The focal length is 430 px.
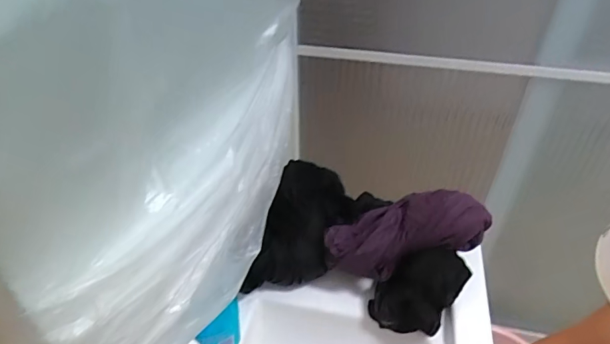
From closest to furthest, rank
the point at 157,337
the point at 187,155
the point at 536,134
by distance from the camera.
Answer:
1. the point at 157,337
2. the point at 187,155
3. the point at 536,134

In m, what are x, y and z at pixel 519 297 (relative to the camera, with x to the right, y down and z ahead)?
(0.623, 0.362, 1.238)

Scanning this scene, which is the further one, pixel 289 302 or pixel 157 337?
pixel 289 302

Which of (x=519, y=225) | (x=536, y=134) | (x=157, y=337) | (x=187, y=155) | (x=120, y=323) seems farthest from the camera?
(x=519, y=225)

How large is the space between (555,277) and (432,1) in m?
0.827

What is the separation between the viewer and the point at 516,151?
1.013m

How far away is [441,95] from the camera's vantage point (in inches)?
41.22

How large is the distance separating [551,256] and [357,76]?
735mm

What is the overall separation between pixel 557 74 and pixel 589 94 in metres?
0.126

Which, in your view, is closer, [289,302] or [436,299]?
[436,299]

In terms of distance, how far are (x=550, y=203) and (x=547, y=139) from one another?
0.193 m

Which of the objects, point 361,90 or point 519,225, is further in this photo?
point 519,225

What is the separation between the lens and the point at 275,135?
1.472 feet

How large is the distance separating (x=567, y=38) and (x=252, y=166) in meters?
0.738

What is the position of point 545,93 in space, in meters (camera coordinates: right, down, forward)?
(0.513, -0.167, 0.912)

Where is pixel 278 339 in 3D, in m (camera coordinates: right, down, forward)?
(-0.044, 0.275, 0.701)

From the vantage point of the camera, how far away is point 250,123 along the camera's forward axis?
0.385 meters

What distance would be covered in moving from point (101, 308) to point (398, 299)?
507 millimetres

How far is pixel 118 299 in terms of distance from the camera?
0.235m

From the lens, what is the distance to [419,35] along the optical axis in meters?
1.058

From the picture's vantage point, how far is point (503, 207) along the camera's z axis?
1.101 m

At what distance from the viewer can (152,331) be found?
0.885 ft

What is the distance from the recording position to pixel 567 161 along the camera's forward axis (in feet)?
3.364
